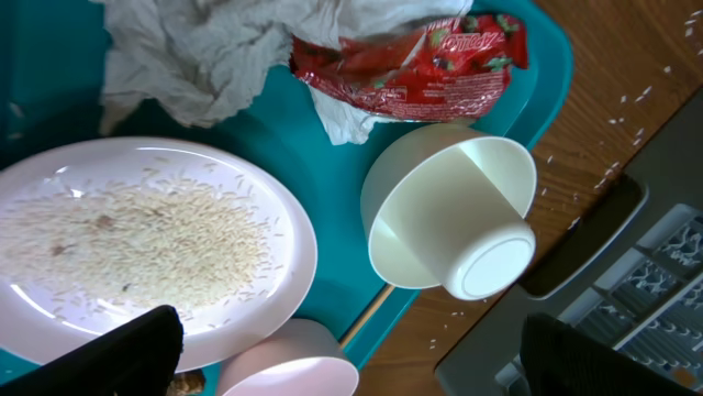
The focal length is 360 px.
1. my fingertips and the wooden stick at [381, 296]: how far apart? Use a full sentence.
The wooden stick at [381, 296] sits 23 centimetres from the gripper's fingertips.
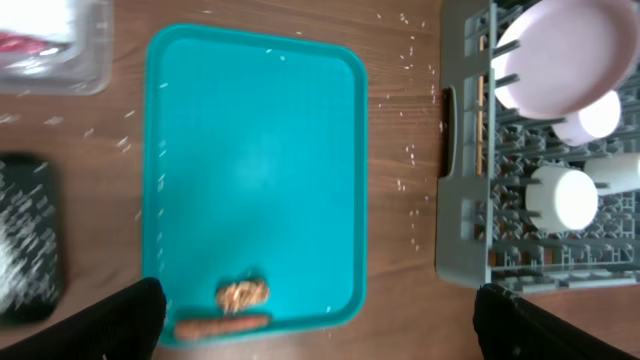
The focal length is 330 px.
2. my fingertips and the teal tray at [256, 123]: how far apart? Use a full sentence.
The teal tray at [256, 123] sits 39 centimetres from the gripper's fingertips.
